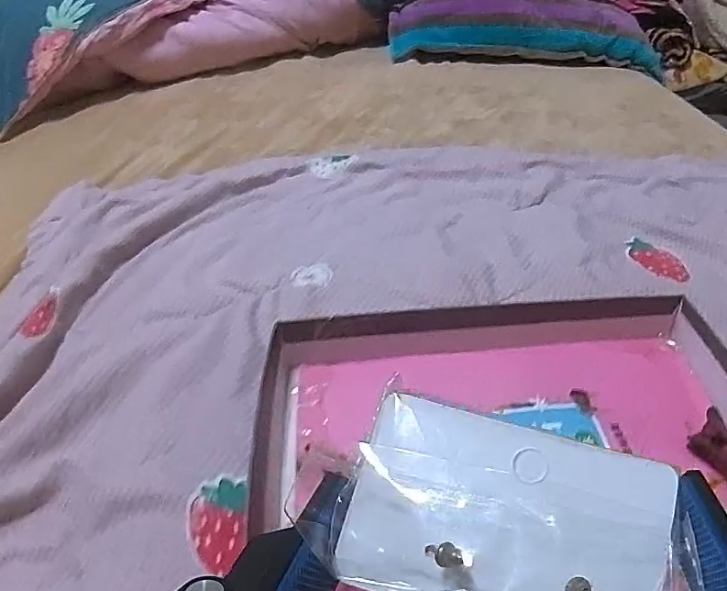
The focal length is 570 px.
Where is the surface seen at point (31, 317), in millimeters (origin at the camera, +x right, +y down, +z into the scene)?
(-289, 12, 425)

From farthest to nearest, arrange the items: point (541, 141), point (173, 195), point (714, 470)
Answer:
point (541, 141)
point (173, 195)
point (714, 470)

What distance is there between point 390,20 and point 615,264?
901mm

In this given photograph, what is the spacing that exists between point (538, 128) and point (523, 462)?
29.56 inches

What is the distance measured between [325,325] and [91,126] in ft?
2.783

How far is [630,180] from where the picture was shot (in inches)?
23.91

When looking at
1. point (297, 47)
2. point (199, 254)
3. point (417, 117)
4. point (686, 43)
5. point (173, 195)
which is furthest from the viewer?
point (686, 43)

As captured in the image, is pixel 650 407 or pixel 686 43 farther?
pixel 686 43

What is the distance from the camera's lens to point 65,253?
0.515 metres

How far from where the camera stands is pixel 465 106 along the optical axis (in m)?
0.849

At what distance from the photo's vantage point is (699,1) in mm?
1354

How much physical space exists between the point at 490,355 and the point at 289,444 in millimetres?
153

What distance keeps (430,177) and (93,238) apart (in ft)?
1.195

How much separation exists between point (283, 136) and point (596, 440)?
61.6cm

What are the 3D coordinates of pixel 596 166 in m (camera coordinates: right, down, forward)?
(0.278, -0.164, 0.639)

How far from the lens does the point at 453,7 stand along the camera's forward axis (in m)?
1.078

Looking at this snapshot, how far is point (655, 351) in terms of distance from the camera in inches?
14.90

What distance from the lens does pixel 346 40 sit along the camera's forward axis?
1230 millimetres

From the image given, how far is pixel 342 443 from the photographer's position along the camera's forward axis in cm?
33.7

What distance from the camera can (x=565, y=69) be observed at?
1060 mm

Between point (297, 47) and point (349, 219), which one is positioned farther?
point (297, 47)

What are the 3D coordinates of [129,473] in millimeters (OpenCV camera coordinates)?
(-149, 102, 315)

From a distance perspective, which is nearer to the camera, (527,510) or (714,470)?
(527,510)
